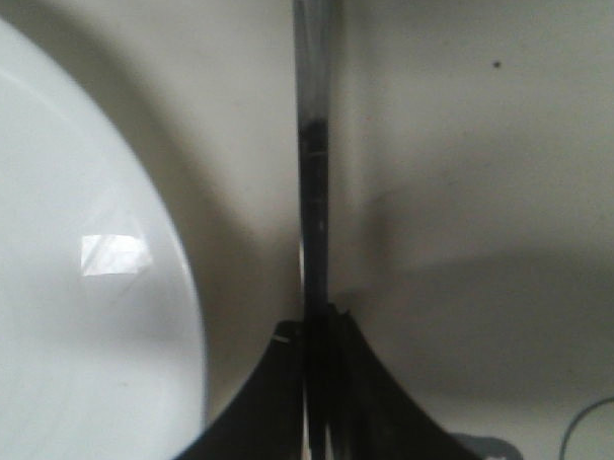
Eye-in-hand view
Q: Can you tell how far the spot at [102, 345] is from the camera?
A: 0.128 meters
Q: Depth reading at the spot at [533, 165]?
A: 0.120 meters
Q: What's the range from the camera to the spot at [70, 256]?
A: 0.124 meters
